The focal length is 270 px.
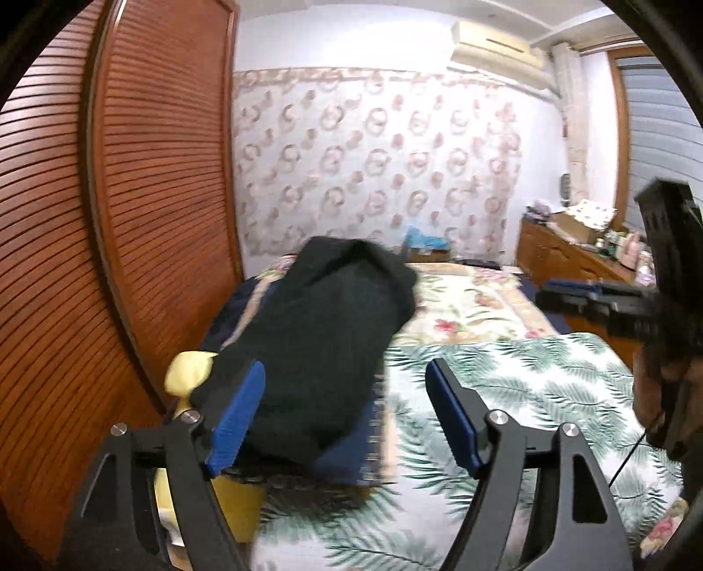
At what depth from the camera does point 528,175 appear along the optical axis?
176.6 centimetres

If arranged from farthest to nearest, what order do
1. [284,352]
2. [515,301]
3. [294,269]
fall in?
[515,301], [294,269], [284,352]

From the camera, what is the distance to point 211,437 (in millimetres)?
67

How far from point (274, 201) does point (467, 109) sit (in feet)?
5.680

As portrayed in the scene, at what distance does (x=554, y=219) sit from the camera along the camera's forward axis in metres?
1.556

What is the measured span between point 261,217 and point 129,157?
5.577 ft

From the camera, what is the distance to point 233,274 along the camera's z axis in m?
1.162

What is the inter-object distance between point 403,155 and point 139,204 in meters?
1.823

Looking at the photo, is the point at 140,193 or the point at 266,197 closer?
the point at 140,193

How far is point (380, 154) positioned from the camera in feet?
6.048

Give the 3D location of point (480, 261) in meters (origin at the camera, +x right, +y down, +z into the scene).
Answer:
(1.154, -0.294, 2.086)

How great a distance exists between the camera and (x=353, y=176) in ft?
6.345

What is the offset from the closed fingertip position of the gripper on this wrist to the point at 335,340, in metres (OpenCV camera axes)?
(-0.007, 0.003, 0.100)

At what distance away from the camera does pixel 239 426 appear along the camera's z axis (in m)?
0.084

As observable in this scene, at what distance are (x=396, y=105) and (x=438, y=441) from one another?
6.972 feet

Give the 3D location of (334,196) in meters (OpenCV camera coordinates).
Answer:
(-0.079, -0.767, 2.015)

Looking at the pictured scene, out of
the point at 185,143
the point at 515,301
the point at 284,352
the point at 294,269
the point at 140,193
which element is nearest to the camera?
the point at 284,352

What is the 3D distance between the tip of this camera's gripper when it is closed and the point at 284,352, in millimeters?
112

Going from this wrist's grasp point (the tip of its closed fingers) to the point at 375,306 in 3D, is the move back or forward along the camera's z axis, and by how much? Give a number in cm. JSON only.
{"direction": "forward", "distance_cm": 13.5}

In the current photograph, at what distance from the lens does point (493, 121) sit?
5.268ft

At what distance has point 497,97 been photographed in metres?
1.494

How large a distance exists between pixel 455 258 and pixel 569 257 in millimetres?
955

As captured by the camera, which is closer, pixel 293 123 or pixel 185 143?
pixel 185 143

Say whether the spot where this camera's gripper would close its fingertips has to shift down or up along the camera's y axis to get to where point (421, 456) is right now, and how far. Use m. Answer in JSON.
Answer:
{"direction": "down", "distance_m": 0.149}

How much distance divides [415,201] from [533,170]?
3.767 ft

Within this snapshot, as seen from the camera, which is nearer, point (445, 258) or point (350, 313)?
point (350, 313)

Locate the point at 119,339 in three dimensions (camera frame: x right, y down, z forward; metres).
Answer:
(-0.571, 0.111, 0.509)
